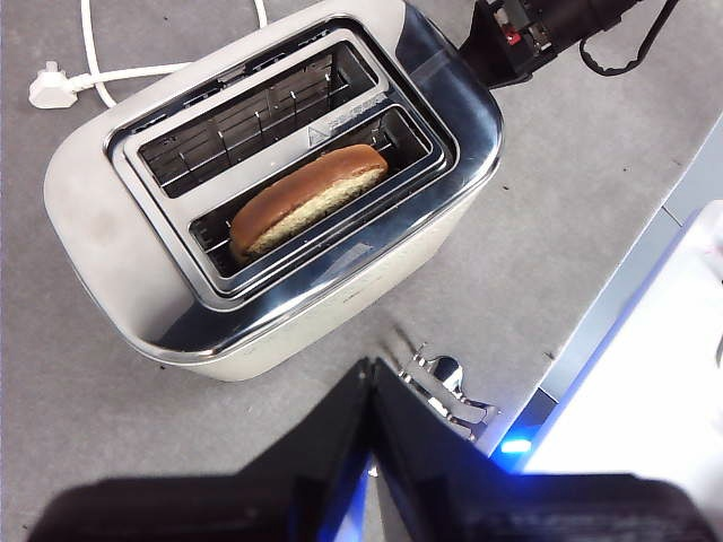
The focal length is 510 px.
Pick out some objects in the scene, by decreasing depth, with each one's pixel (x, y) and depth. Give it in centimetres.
white power plug: [51, 88], 45.6 cm
silver toaster: [141, 199], 26.9 cm
hot dog bun: [305, 195], 26.2 cm

